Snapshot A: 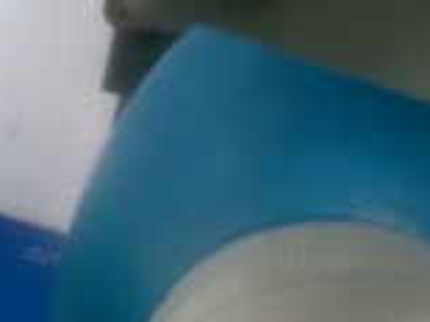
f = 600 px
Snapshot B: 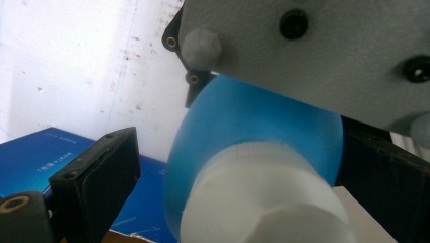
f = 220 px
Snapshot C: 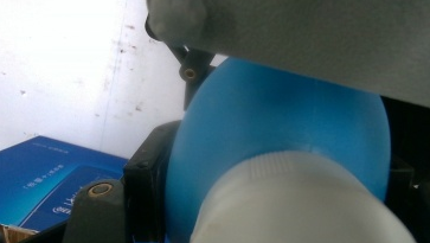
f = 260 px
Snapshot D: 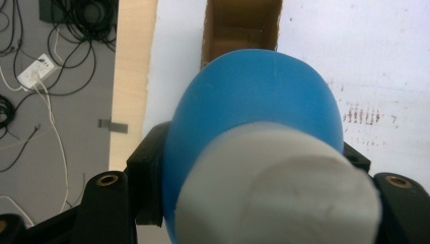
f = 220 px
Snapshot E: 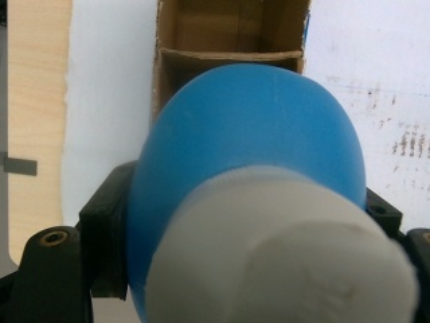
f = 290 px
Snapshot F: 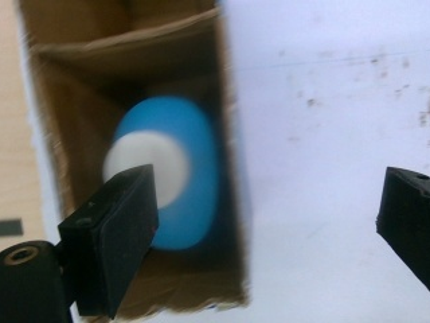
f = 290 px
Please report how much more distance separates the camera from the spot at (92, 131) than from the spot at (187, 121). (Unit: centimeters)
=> 4.1 cm
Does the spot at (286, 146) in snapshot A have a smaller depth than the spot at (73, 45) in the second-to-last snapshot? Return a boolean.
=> true
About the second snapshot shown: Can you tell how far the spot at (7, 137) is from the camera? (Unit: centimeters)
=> 36.4 cm
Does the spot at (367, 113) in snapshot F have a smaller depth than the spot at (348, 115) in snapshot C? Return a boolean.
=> false
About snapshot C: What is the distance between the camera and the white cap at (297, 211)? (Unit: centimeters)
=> 5.2 cm
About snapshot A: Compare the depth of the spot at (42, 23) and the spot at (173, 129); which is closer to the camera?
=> the spot at (173, 129)
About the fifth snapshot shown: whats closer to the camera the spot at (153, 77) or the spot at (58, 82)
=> the spot at (153, 77)
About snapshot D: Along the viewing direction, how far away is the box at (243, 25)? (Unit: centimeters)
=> 43.4 cm
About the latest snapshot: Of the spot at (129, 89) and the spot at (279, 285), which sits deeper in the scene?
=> the spot at (279, 285)
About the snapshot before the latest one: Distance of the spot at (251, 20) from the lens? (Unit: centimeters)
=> 34.2 cm
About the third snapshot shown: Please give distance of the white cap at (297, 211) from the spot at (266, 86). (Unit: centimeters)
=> 3.9 cm
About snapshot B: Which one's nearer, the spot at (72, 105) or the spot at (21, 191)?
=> the spot at (21, 191)
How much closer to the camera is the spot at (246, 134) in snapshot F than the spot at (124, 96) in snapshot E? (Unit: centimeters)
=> 5.2 cm
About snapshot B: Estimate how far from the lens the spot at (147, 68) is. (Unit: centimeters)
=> 33.2 cm
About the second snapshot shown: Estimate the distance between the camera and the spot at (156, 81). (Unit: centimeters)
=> 33.6 cm
